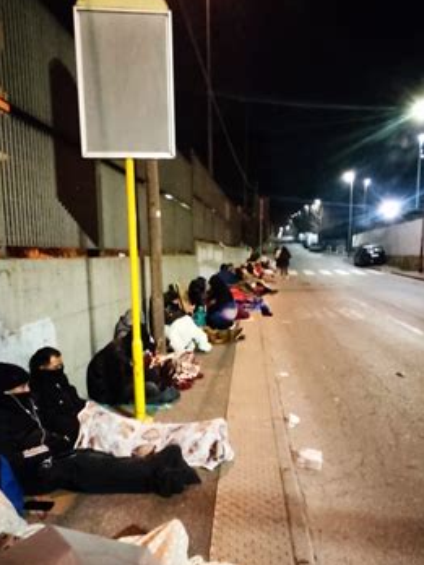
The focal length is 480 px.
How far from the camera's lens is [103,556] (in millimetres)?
1478

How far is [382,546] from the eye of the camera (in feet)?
9.24

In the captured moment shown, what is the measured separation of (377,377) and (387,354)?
5.05ft

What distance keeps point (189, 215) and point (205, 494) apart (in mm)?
11378

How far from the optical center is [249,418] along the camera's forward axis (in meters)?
5.08

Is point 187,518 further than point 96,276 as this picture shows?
No

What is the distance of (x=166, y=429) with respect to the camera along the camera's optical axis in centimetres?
424

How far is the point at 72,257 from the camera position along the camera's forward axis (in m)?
5.69

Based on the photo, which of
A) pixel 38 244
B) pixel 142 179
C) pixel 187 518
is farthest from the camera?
pixel 142 179

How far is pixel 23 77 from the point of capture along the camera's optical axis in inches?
198

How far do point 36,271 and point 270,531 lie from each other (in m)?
3.23

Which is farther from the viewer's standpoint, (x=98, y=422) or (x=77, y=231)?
(x=77, y=231)

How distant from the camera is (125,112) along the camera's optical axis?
14.4 ft

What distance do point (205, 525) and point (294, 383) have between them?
144 inches

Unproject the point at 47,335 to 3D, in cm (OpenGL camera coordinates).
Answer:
(-171, -56, -483)

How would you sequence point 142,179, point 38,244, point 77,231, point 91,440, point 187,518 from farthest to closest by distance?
point 142,179
point 77,231
point 38,244
point 91,440
point 187,518

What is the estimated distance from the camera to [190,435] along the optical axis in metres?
4.08

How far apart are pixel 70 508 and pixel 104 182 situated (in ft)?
16.1

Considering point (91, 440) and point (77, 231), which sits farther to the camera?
point (77, 231)

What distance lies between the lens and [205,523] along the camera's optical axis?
303cm

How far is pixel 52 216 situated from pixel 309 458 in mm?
3760

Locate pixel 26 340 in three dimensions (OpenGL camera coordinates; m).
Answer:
(-1.74, -0.55, -4.34)

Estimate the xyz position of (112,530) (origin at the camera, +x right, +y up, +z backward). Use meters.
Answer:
(-0.67, -1.67, -2.99)
